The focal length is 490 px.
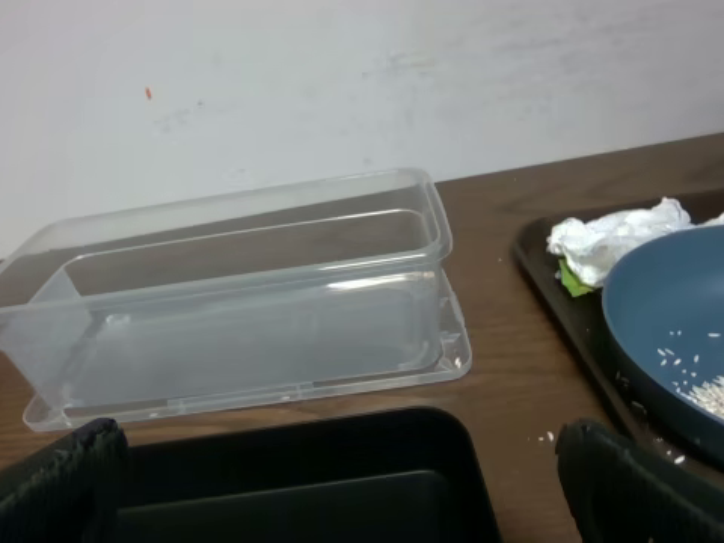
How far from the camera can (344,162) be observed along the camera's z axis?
0.592 meters

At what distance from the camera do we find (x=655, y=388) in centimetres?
24.9

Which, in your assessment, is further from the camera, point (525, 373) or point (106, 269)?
point (106, 269)

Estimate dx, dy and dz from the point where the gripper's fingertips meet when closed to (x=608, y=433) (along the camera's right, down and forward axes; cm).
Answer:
(4.6, -0.7, -1.2)

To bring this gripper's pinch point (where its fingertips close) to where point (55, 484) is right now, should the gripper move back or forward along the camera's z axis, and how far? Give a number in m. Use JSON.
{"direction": "back", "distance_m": 0.021}

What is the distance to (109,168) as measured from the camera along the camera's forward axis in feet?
1.872

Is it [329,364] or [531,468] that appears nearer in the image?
[531,468]

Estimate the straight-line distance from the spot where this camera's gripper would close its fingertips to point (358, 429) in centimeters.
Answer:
16.9

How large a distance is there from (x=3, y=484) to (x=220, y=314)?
0.780 ft

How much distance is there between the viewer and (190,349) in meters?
0.323

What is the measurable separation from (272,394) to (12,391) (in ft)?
0.751

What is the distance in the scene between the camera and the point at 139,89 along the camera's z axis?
20.84 inches

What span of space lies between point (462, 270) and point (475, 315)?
0.213 feet

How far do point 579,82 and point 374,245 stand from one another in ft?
1.141

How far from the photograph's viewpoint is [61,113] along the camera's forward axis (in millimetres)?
535

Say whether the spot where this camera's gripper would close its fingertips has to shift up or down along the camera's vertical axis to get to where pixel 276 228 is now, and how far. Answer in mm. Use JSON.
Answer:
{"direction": "up", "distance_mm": 69}

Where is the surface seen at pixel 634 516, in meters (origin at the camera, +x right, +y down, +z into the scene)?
(0.040, 0.036, 0.073)

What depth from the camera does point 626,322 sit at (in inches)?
12.42

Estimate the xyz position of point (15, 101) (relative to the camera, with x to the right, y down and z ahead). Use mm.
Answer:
(-386, -189, 525)

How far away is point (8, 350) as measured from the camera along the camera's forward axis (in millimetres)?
305

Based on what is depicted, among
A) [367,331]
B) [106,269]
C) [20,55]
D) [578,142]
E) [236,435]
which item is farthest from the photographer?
[578,142]

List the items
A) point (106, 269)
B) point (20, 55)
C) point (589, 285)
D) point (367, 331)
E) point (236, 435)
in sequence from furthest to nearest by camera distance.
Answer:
1. point (20, 55)
2. point (106, 269)
3. point (589, 285)
4. point (367, 331)
5. point (236, 435)

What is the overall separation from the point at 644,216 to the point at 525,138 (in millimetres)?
228

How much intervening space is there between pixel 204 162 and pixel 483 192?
0.329 meters

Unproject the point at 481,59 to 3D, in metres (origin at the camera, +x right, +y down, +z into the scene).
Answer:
(0.132, -0.234, 0.546)

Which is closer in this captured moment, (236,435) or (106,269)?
(236,435)

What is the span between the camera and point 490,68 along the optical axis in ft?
1.808
